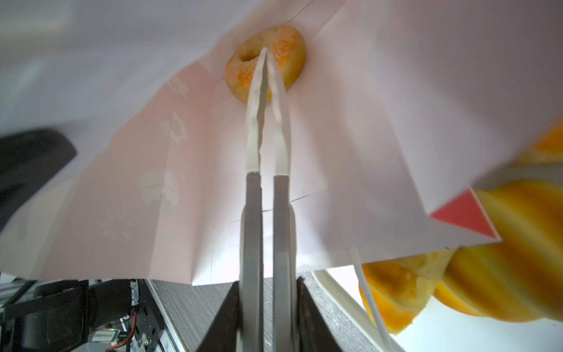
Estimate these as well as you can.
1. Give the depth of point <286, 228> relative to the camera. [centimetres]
8.5 cm
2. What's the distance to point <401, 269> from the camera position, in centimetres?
11.2 cm
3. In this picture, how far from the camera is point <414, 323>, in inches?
6.0 in
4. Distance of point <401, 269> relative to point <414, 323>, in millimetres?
77 mm
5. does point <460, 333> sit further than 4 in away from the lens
yes
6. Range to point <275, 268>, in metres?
0.080 m
